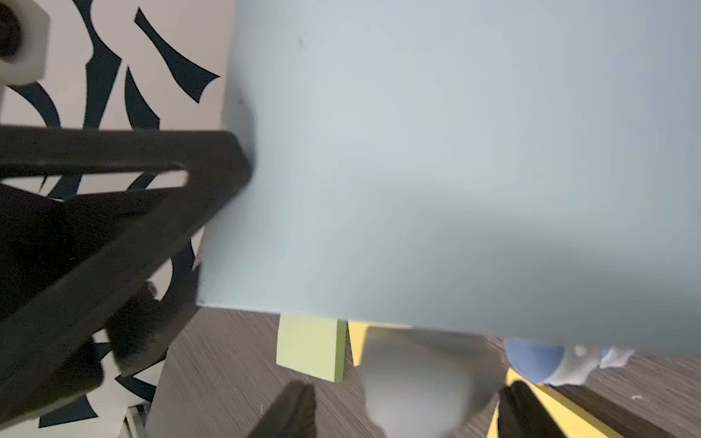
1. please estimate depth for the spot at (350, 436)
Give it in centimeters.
31.3 cm
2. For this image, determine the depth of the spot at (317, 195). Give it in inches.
3.6 in
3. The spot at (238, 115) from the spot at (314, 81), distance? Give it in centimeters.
3.9 cm
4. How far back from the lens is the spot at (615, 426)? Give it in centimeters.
18.0 cm
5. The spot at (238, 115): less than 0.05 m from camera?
No
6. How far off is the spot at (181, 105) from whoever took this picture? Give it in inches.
21.7 in
